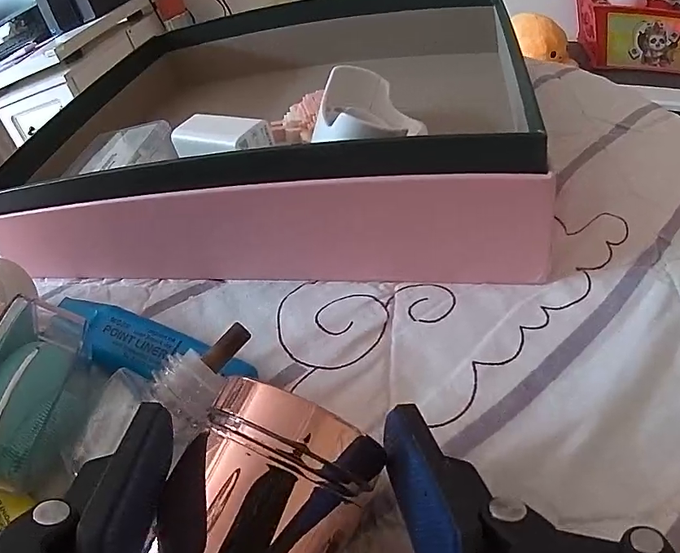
> Need depth of the spot at pixel (519, 185) from the camera. No need to be exact. Don't use digits.
fifteen centimetres
> Would you say the spot at pixel (220, 364) or the spot at pixel (281, 480) is farther from the camera?
the spot at pixel (220, 364)
> Using depth, how far is the spot at pixel (281, 480) from the spot at pixel (220, 364)? No need to be exact. Don't use digits.
six centimetres
> What's the depth of the spot at pixel (318, 456) in this frame? No need to be exact. Don't use digits.
ten centimetres
> What's the spatial distance between the spot at pixel (674, 414) and the spot at pixel (318, 456)? No need to be exact. Don't use digits.
eleven centimetres
